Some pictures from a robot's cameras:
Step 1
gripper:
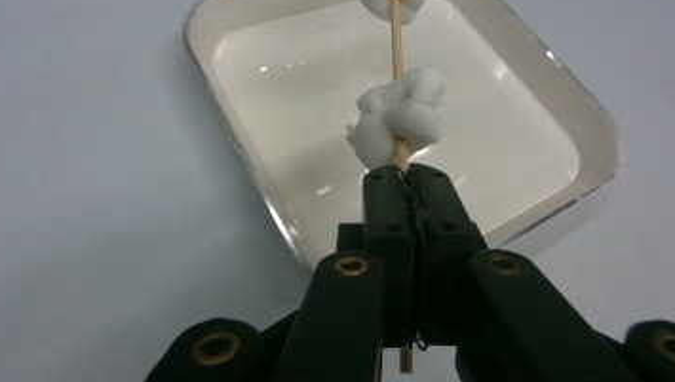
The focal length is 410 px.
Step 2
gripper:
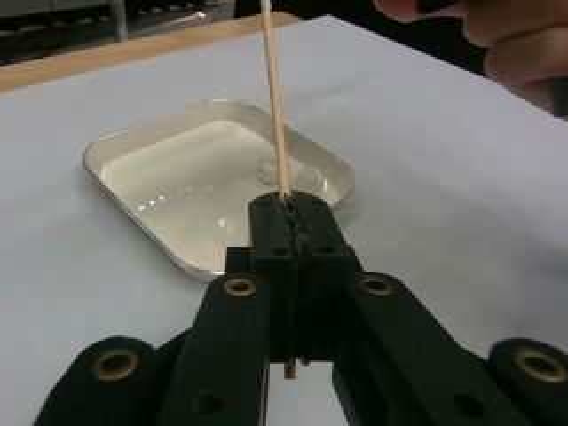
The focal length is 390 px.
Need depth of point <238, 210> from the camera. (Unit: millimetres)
Point <238, 210> sits about 260 mm away.
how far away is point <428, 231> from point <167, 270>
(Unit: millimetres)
181 mm
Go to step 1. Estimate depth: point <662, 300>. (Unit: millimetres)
It's 157 mm away.
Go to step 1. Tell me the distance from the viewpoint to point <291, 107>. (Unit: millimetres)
Approximately 177 mm.
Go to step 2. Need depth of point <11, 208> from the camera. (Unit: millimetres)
228 mm, roughly.
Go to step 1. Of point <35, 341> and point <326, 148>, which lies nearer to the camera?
Point <35, 341>, by the look of it.
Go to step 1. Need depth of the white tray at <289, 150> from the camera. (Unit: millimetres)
Maybe 167 mm.
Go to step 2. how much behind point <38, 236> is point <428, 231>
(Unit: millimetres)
That's about 64 mm.
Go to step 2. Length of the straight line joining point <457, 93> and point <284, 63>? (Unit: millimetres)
Roughly 202 mm.
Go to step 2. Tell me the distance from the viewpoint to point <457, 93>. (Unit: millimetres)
Close to 464 mm.
